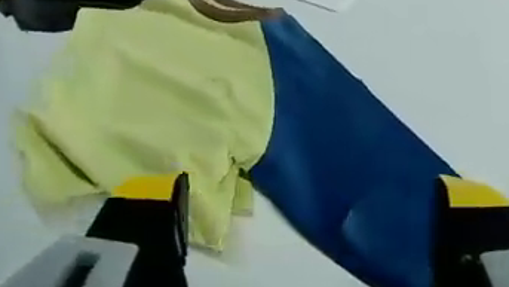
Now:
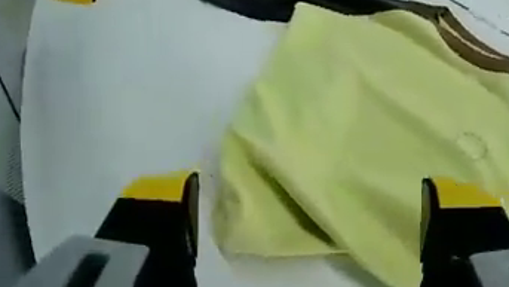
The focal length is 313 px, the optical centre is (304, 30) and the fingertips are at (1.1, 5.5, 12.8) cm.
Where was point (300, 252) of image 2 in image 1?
[75, 193]
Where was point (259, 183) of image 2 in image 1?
[45, 148]
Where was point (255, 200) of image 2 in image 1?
[44, 159]
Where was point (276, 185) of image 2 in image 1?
[55, 147]
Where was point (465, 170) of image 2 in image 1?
[208, 110]
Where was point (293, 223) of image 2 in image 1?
[70, 173]
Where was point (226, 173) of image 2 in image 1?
[19, 142]
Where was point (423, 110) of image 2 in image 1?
[173, 69]
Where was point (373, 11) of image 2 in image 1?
[141, 0]
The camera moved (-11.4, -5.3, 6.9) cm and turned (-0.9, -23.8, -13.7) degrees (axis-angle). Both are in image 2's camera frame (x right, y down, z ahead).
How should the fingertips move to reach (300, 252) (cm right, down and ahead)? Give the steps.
Same point in image 1: (75, 193)
Lens distortion: too large to triangulate
Depth ≈ 16.3 cm
Right of the camera ≈ -0.3 cm
Down from the camera ≈ 14.0 cm
Offset = (right, down, depth) − fingertips = (-0.3, 14.0, 16.3) − (1.1, 5.5, 12.8) = (-1.4, 8.5, 3.5) cm
Between the fingers? no
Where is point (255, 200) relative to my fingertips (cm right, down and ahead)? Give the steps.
Same point in image 1: (44, 159)
Lens distortion: large, but it mostly cancels out here
Corrected for the turn = (44, 159) rotated by (0.9, 23.8, 13.7) degrees = (198, 89)
Disparity in y = 89 − 200 = -111 px
Pixels from centre = 89 − 30 = 59 px
Depth = (focal length × move down − pixels from centre × move ahead) ÷ disparity = (313 × (-5.3) − 59 × 6.9) ÷ (-111) = (-1658.9 − 407.1) ÷ (-111) = -2066 ÷ (-111) = 18.6 cm
Right of the camera ≈ -3.3 cm
Down from the camera ≈ 11.3 cm
Offset = (right, down, depth) − fingertips = (-3.3, 11.3, 18.6) − (1.1, 5.5, 12.8) = (-4.4, 5.8, 5.8) cm
Between the fingers? no
